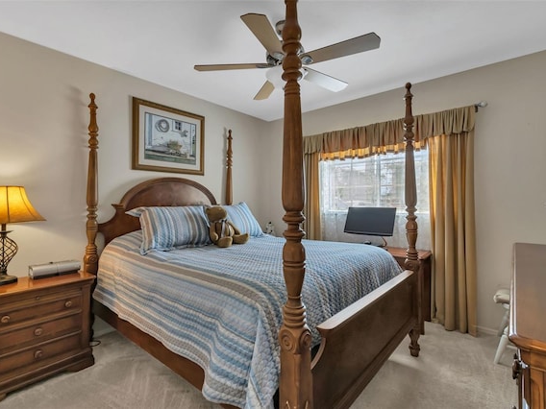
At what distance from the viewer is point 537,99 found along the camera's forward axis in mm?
2446

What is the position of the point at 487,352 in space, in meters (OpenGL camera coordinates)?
(1.76, -1.22, -2.32)

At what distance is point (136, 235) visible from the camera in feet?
8.32

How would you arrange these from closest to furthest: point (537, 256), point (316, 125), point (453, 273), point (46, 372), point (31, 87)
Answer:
point (537, 256) → point (46, 372) → point (31, 87) → point (453, 273) → point (316, 125)

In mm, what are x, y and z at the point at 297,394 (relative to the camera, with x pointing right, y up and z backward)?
(94, -733, -1089)

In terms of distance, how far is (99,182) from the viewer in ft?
8.76

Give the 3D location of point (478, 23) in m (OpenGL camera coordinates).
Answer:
(1.48, 1.31, -2.05)

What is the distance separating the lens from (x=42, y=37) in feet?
7.25

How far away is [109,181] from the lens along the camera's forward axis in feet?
8.99

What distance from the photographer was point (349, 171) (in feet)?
11.9

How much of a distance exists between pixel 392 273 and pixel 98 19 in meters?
2.91

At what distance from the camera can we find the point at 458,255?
274 centimetres

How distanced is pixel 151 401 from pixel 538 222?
3292 millimetres

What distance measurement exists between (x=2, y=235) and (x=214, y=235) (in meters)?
1.52

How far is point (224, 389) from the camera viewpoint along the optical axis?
3.94 feet

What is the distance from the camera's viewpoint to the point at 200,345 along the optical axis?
54.8 inches

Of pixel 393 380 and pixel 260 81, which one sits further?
pixel 260 81

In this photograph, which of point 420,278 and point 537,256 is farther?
point 420,278

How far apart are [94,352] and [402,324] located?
2478 mm

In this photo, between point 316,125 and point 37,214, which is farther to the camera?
point 316,125

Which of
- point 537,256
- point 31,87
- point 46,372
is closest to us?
point 537,256

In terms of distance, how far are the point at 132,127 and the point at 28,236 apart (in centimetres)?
135

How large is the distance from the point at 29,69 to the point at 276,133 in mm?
2930
